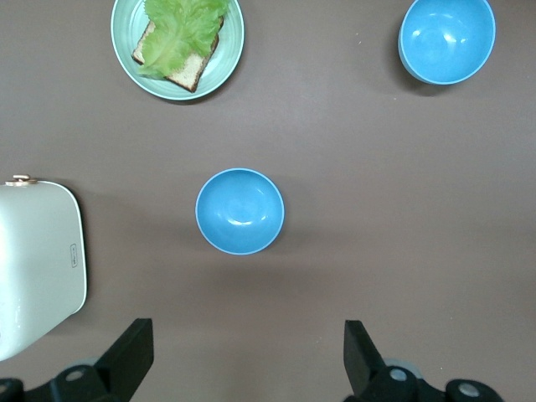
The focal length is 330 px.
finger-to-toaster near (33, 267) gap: 401mm
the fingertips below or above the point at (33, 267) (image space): below
